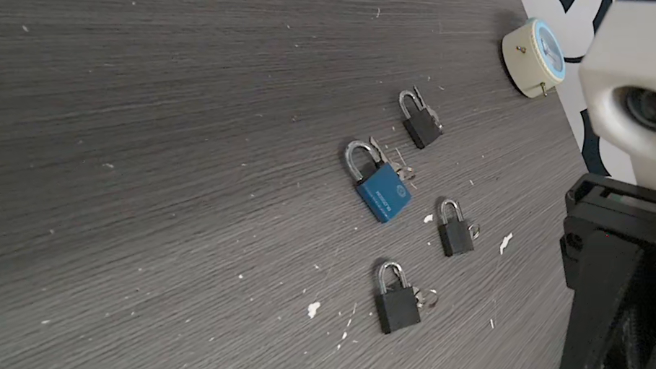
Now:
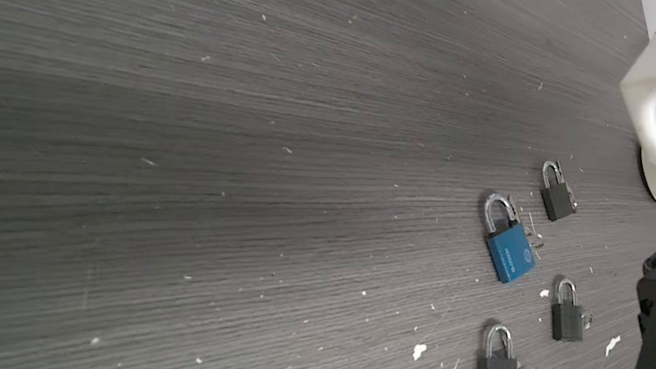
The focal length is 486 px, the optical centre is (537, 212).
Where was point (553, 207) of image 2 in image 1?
[419, 135]
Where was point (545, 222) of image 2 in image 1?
[414, 151]
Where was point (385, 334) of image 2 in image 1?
[275, 305]
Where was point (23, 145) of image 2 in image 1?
out of view
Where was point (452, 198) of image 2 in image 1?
[308, 158]
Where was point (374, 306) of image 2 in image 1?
[255, 285]
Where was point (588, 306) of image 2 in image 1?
[474, 217]
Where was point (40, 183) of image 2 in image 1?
out of view
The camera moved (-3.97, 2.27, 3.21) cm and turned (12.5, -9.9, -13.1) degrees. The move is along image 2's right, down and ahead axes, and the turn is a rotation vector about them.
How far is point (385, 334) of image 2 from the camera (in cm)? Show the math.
Match in image 1: (275, 305)
Lens distortion: small, but non-square pixels can throw off triangulation
Depth: about 28.4 cm
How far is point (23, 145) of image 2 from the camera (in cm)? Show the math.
Match in image 1: out of view, so can't triangulate
Depth: about 18.0 cm
